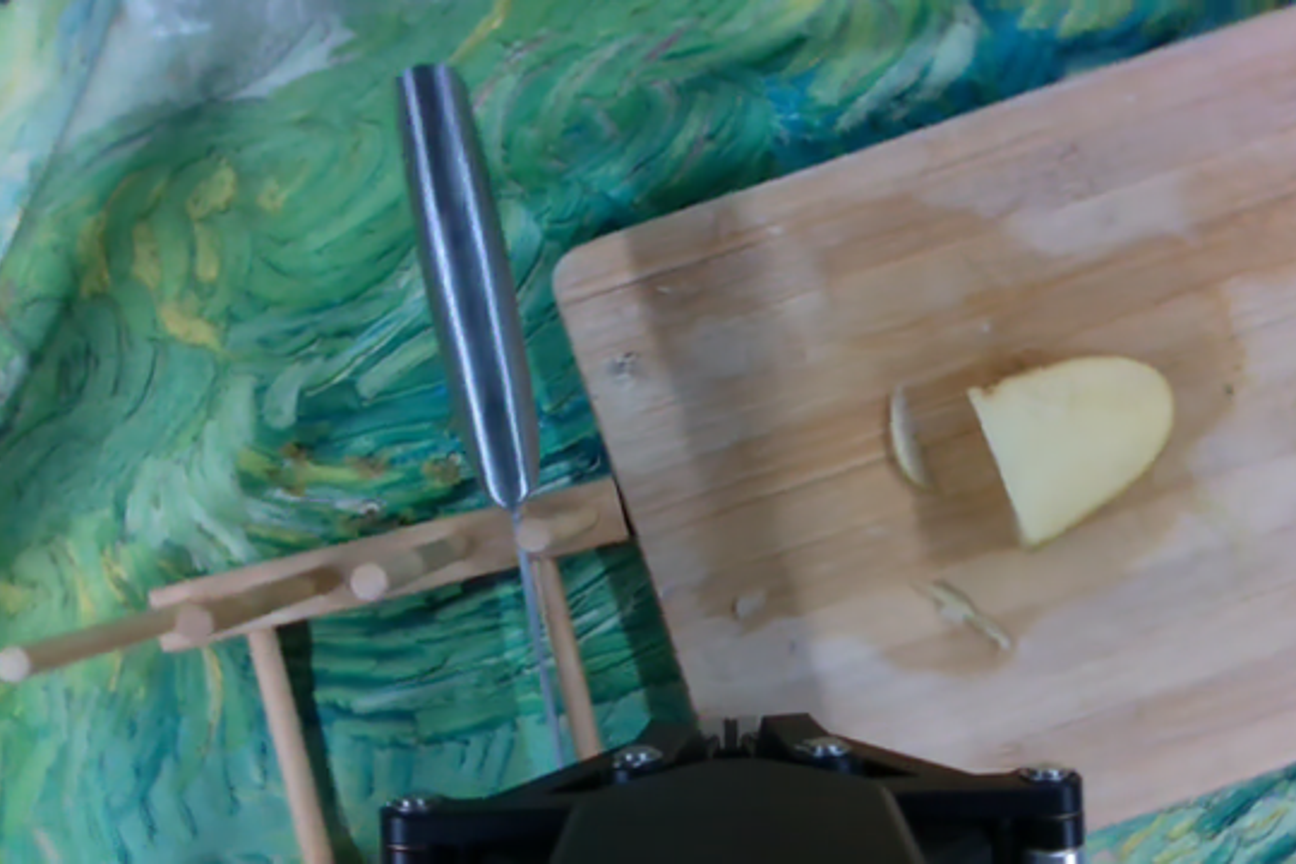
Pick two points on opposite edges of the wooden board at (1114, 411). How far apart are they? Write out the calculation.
Physical size ~ 23.5 cm
Opposite edges: (1011, 104), (1239, 779)
Size in the image = sqrt((1239 - 1011)**2 + (779 - 104)**2) = 712 px
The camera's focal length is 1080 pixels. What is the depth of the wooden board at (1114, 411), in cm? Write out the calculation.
Distance = focal length * physical size / size in the image = 1080 * 23.5 / 712 = 35.6 cm
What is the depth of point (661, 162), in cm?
36.3
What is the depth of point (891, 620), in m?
0.36
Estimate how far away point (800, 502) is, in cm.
35.4
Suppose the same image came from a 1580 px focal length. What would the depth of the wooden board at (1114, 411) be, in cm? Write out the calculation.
Distance = focal length * physical size / size in the image = 1580 * 23.5 / 712 = 52.1 cm
